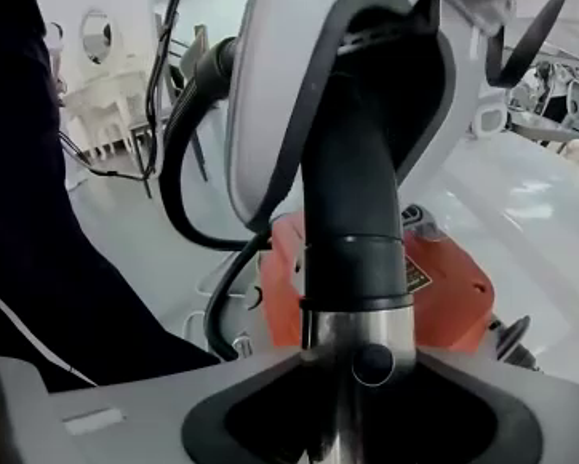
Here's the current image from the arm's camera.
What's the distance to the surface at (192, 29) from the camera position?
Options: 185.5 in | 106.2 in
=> 106.2 in
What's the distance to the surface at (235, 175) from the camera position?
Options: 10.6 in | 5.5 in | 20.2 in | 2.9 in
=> 2.9 in
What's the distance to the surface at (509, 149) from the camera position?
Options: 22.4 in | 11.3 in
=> 22.4 in
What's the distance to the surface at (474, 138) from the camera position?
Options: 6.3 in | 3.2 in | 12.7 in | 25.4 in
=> 25.4 in
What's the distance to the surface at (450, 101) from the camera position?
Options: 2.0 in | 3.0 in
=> 3.0 in
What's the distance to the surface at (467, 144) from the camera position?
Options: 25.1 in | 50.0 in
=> 25.1 in
